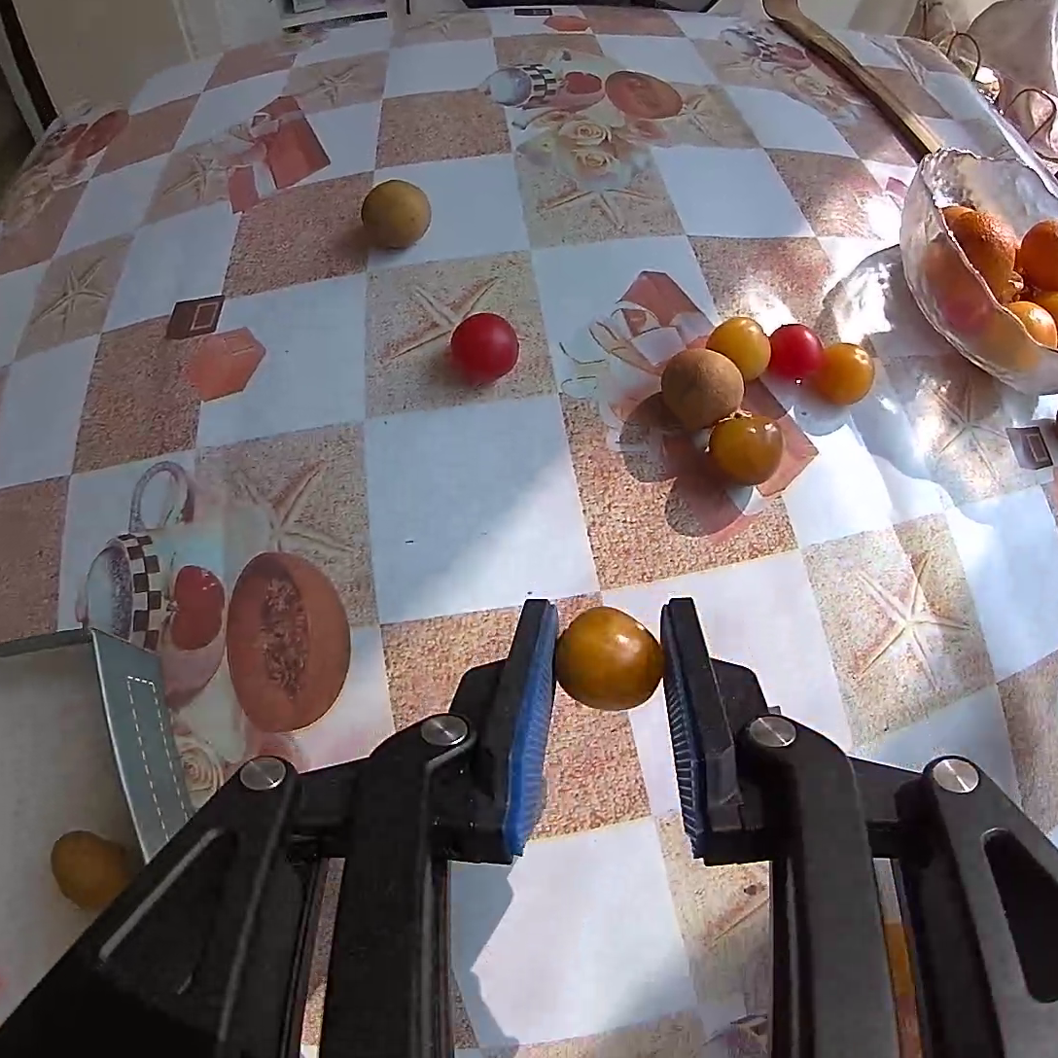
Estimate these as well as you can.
(1) Which direction, left or right in the image, do you nudge the yellow tomato at [609, 657] to move it nearer the brown round fruit at [395, 215]? Answer in JSON.
Solution: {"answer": "left"}
(2) If every pixel's x is replaced by image width minus x, does the yellow tomato at [609, 657] then sit to the right or left of the brown round fruit at [395, 215]? Answer in JSON.
Solution: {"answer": "left"}
(3) If the only one of the brown round fruit at [395, 215] and the yellow tomato at [609, 657] left unmoved is the one nearest the lens, is the brown round fruit at [395, 215] left unmoved? Answer in JSON.
Solution: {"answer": "no"}
